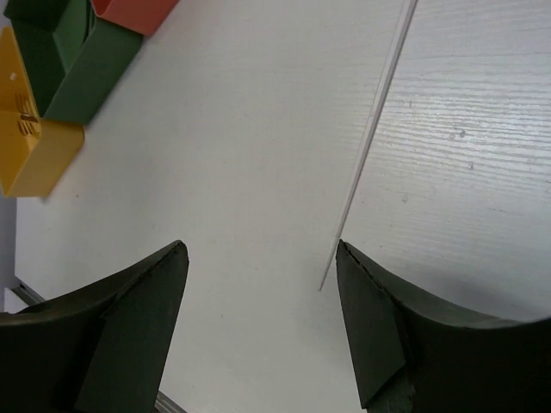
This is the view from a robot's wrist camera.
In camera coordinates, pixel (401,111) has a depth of 24 cm.
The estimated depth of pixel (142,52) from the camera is 42 cm.
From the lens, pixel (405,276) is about 24 cm away.
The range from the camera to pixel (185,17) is 37 cm.
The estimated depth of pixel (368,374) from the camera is 10 cm.
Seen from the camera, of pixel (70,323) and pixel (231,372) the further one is pixel (231,372).
